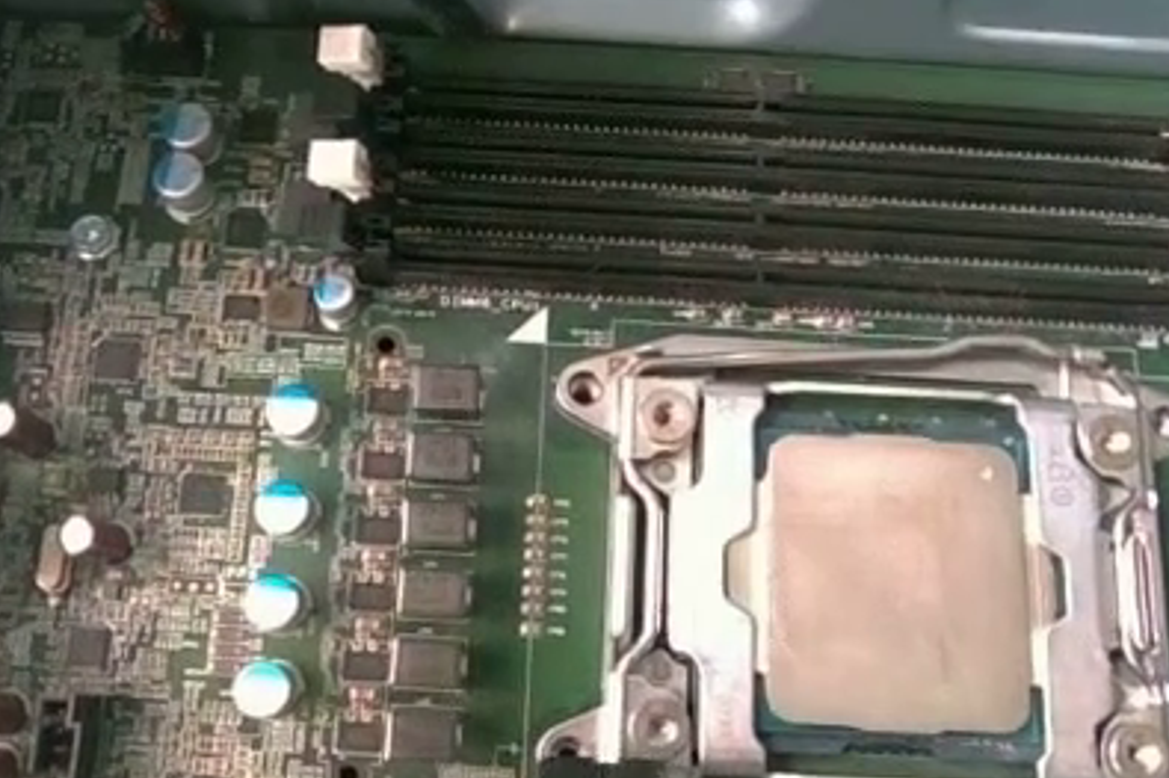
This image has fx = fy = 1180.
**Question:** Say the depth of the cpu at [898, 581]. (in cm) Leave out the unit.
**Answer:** 17.3

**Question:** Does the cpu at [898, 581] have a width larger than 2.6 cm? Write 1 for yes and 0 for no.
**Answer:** 1

